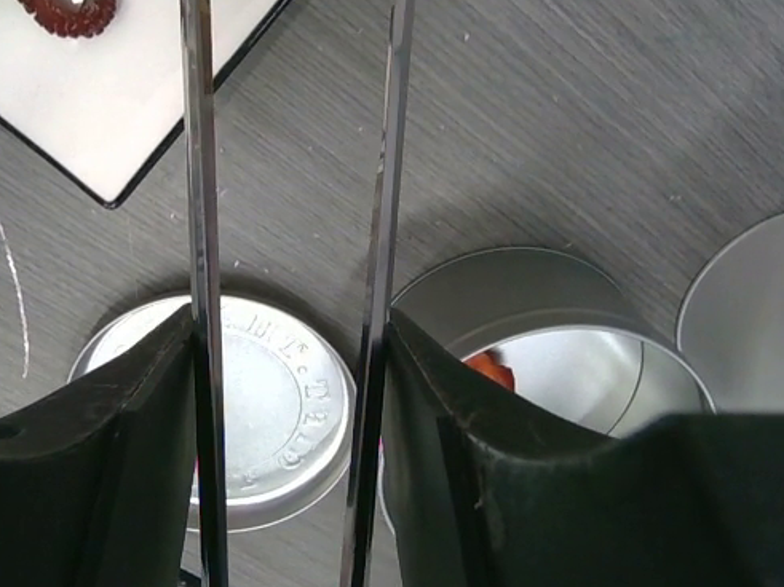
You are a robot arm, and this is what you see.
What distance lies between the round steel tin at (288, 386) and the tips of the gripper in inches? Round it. From the end effector fingertips to the round steel tin at (288, 386) it is 6 inches.
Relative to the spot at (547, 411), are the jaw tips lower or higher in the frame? In the frame, the jaw tips appear higher than the spot at (547, 411).
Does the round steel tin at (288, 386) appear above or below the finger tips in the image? The round steel tin at (288, 386) appears below the finger tips in the image.
